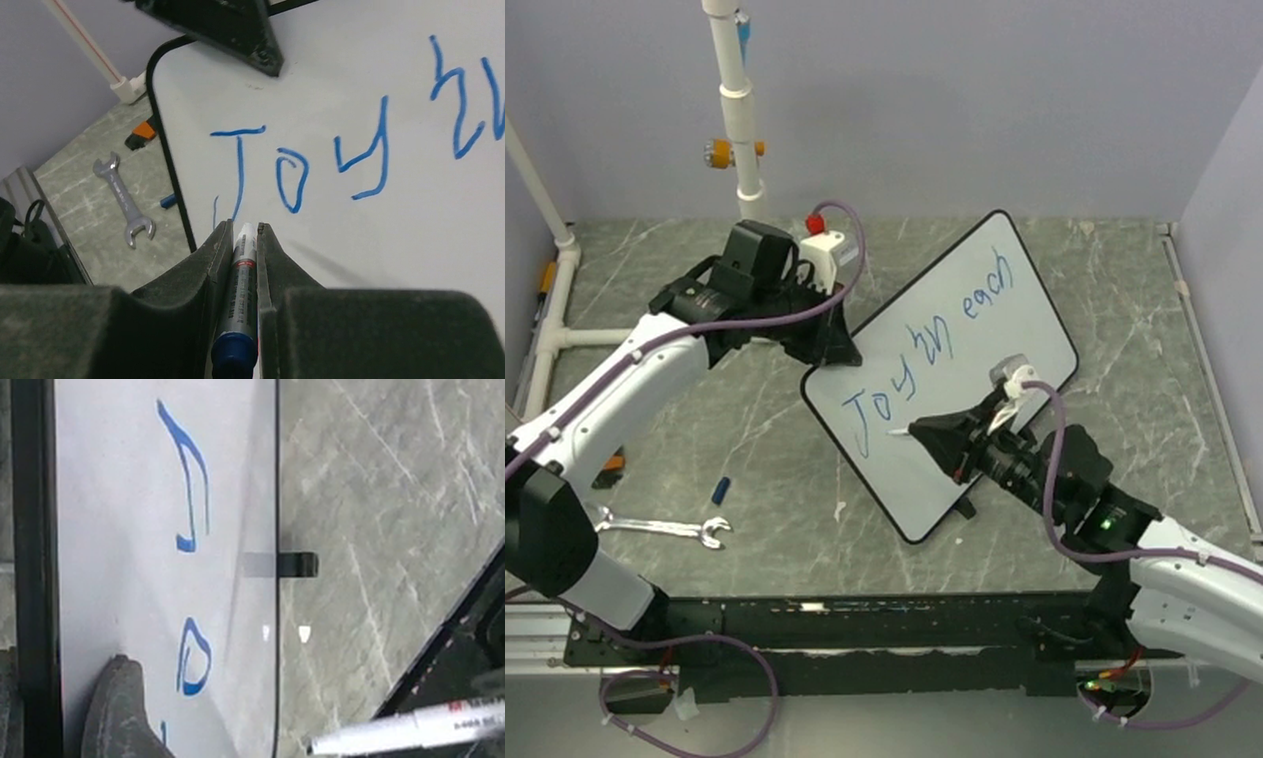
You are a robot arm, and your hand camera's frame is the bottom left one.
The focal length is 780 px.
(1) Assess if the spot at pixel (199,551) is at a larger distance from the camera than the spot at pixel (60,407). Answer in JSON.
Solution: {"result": true}
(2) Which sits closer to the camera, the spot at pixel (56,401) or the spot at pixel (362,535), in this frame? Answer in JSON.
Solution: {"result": "spot at pixel (56,401)"}
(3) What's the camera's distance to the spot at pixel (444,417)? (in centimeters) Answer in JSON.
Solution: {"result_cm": 50.0}
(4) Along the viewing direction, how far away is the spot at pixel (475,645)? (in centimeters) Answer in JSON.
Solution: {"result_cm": 51.8}
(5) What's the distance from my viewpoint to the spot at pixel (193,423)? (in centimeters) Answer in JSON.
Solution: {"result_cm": 20.5}
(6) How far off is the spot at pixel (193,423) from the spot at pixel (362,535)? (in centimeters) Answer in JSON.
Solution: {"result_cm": 27.0}
